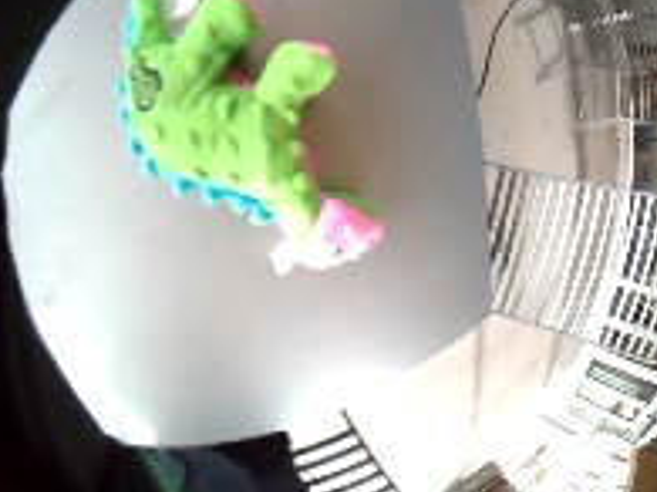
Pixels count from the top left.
<question>How far from the camera would you say pixel 355,119 is?</question>
<answer>252 millimetres</answer>
<question>Which has more distance from the camera: pixel 443,82 or pixel 362,5?</question>
<answer>pixel 443,82</answer>
<question>Which is farther from the spot the photo was taken from, pixel 227,213 or pixel 439,119?</question>
<answer>pixel 439,119</answer>
<question>depth of pixel 399,163</question>
<answer>289 millimetres</answer>
<question>Camera-to-pixel 230,257 range?</question>
<answer>252 millimetres</answer>
